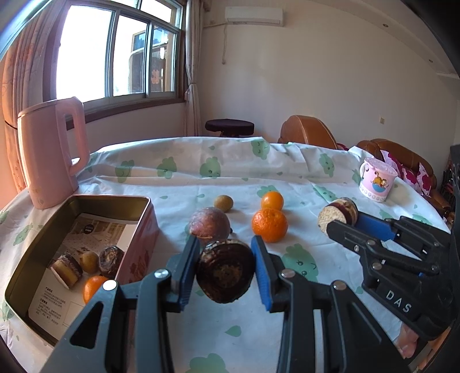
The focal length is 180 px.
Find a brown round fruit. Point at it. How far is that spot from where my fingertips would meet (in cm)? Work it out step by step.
Where the fingertips would meet: at (224, 241), depth ≈ 13.1 cm
Brown round fruit: at (209, 222), depth ≈ 18.2 cm
Ahead = object depth - fingertip depth = 18.2 - 13.1 = 5.1 cm
Right of the fingertips ≈ -1.6 cm
Down from the fingertips ≈ -0.7 cm
Total distance = √(ahead² + right² + down²) = √(5.1² + (-1.6)² + (-0.7)²) = 5.4 cm
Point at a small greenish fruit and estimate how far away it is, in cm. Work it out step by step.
Position in the image: (223, 203)
Edge pixels: (215, 197), (232, 207)
Size in pixels = √((232 - 215)² + (207 - 197)²) = 20 px
Actual size ≈ 2.8 cm
Depth = focal length × actual size / size in pixels = 180 × 2.8 / 20 = 25.2 cm
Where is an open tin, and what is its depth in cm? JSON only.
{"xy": [144, 238], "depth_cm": 16.6}
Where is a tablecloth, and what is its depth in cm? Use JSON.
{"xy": [230, 172], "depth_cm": 36.1}
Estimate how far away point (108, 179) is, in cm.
31.5
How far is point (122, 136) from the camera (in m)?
1.21
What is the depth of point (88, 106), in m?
0.84
